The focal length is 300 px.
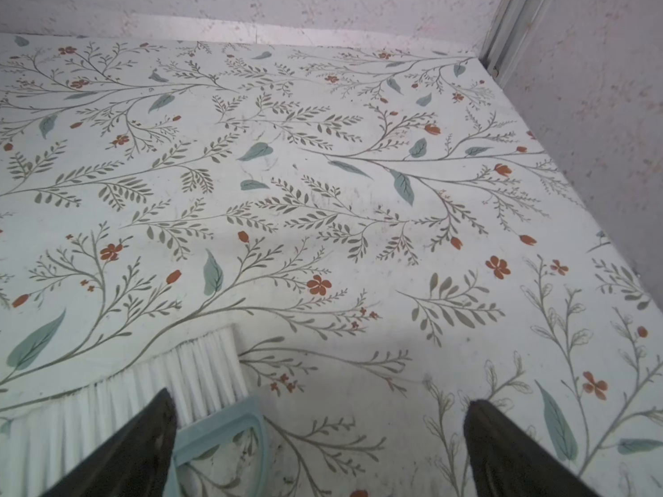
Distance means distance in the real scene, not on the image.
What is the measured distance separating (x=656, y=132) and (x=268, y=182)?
0.330 m

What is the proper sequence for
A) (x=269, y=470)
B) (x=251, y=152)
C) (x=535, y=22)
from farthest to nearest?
1. (x=535, y=22)
2. (x=251, y=152)
3. (x=269, y=470)

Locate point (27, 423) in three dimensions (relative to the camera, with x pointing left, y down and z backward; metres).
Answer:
(0.145, 0.078, -0.137)

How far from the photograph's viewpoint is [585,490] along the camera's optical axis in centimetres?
6.3

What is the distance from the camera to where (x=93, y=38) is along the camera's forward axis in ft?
1.133

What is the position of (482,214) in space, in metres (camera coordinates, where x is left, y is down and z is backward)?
(-0.119, -0.025, -0.241)

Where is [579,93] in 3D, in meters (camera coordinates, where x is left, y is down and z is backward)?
(-0.263, -0.155, -0.327)

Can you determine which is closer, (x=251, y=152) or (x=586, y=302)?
(x=586, y=302)

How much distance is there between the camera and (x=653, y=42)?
263 millimetres

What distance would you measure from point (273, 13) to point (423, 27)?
8.13 inches

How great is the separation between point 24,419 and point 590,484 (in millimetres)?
273

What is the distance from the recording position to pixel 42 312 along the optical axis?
0.166 metres

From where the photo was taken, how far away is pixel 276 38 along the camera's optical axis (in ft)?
1.309

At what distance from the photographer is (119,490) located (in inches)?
2.71

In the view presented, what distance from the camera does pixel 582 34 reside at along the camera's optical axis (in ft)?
1.057

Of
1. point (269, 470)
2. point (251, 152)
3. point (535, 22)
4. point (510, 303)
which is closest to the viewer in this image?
point (269, 470)

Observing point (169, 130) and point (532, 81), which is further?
point (532, 81)

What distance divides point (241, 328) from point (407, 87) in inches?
11.97

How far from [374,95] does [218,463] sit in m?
0.326

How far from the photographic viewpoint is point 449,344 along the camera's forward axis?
0.179 m

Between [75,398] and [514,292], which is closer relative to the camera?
[75,398]

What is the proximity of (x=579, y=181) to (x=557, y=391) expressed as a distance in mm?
254

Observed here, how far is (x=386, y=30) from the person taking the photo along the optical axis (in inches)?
16.41
